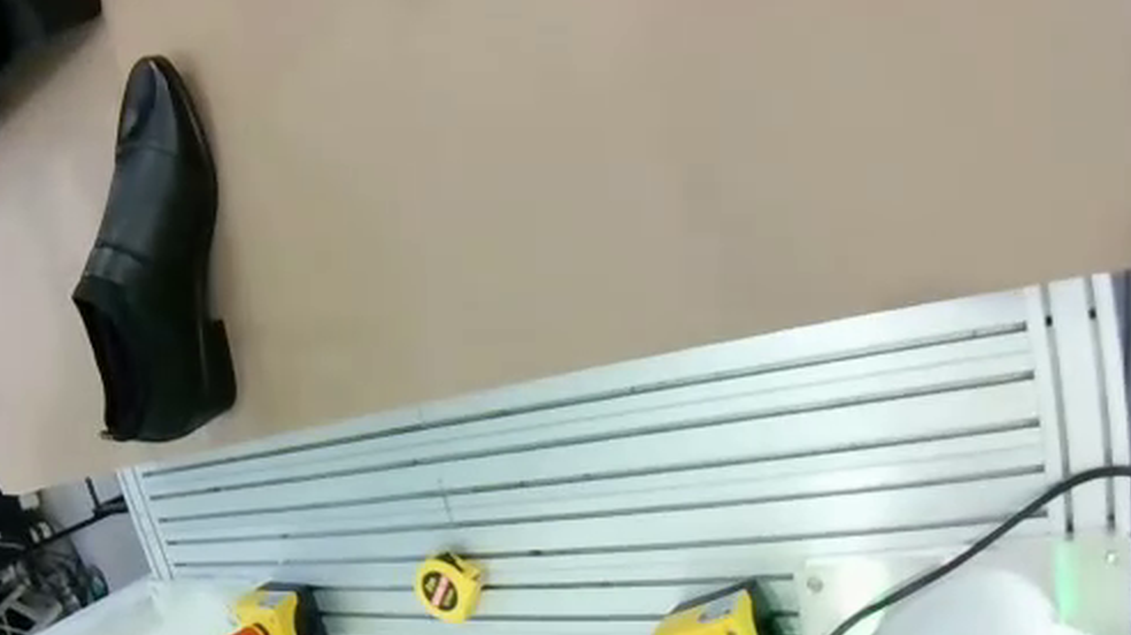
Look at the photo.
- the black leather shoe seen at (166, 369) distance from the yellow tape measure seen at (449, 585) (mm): 317
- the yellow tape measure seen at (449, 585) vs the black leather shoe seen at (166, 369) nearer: black leather shoe
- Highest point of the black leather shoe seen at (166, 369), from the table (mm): 91
